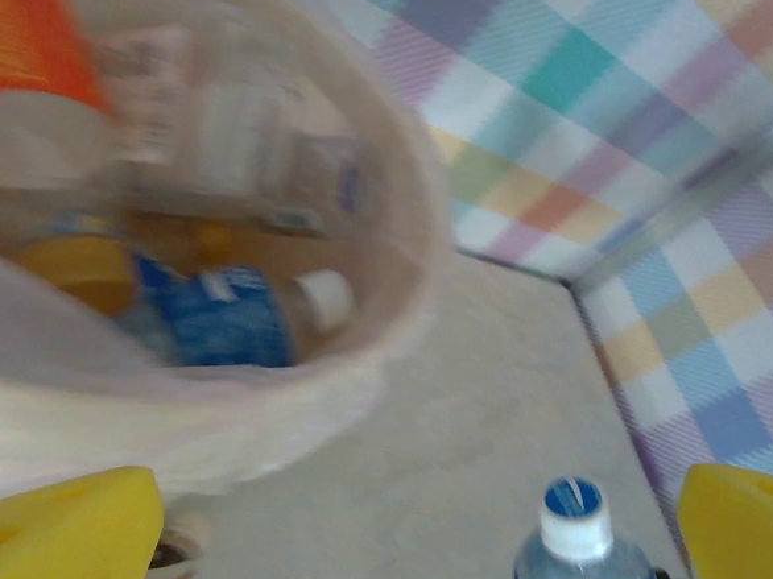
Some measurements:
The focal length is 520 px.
<question>Sideways, where's the binned bottles at column 211, row 315 compared to the fingertips?</question>
<answer>Measured sideways from the fingers, the position of the binned bottles at column 211, row 315 is 8.5 centimetres to the left.</answer>
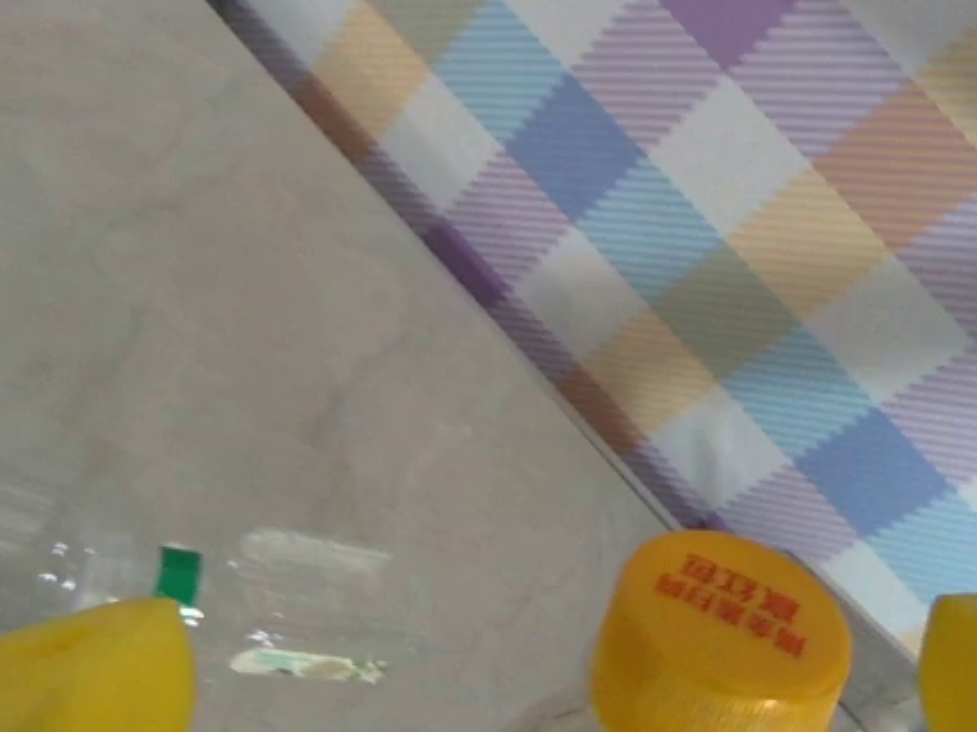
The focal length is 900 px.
<question>Sideways, where's the orange-capped bottle at column 719, row 637 compared to the fingertips?</question>
<answer>Measured sideways from the fingers, the position of the orange-capped bottle at column 719, row 637 is 1.9 centimetres to the right.</answer>
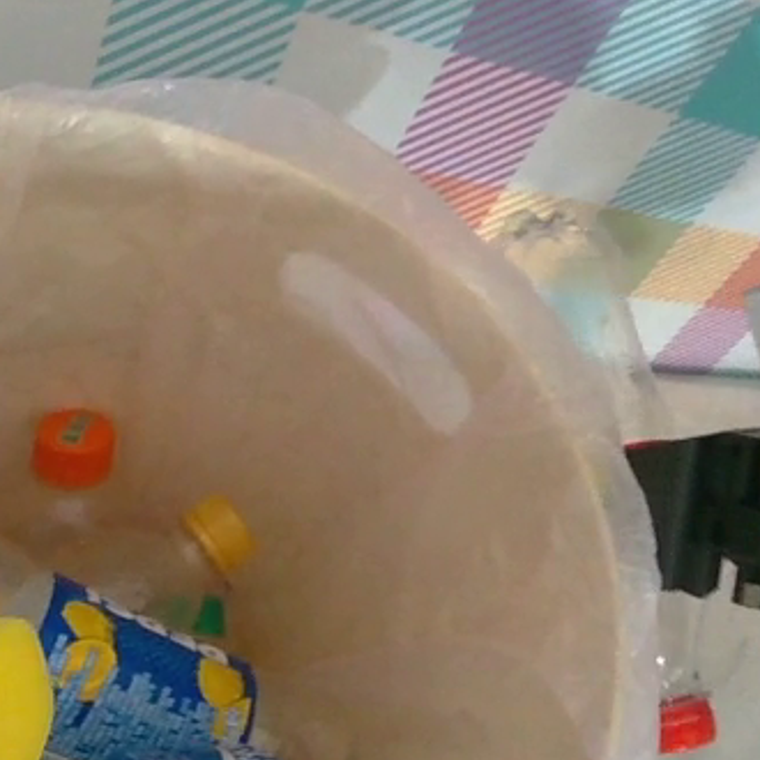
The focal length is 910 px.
<question>Sideways, where's the bin at column 528, row 528 compared to the fingertips?</question>
<answer>Measured sideways from the fingers, the position of the bin at column 528, row 528 is 1.2 centimetres to the right.</answer>
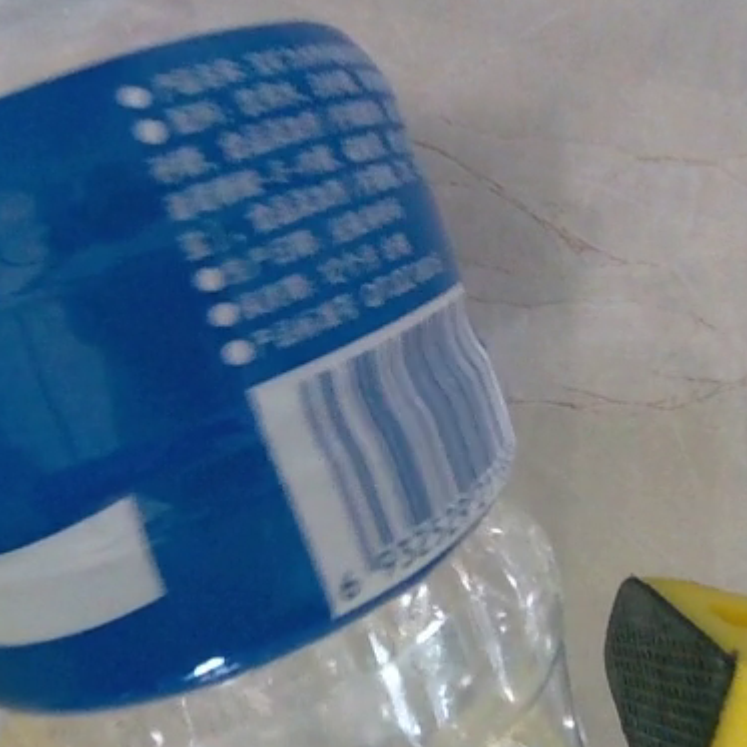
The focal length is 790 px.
<question>Sideways, where's the blue-labelled bottle at column 127, row 343 compared to the fingertips?</question>
<answer>Measured sideways from the fingers, the position of the blue-labelled bottle at column 127, row 343 is 1.3 centimetres to the left.</answer>
